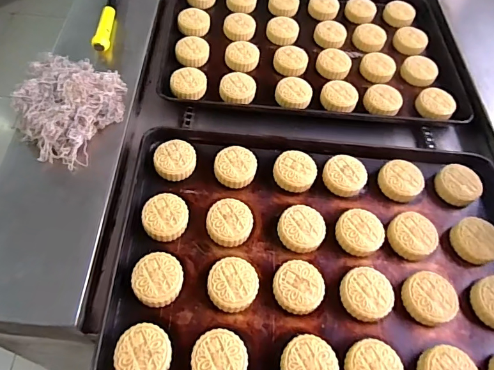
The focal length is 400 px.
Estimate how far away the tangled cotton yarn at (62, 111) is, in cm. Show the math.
Edge pixels: (69, 58), (69, 170)
True size ≈ 18.4 cm
Apparent size = 170 − 58 = 112 px
Depth = focal length × true size / apparent size = 400 × 18.4 / 112 = 65.7 cm
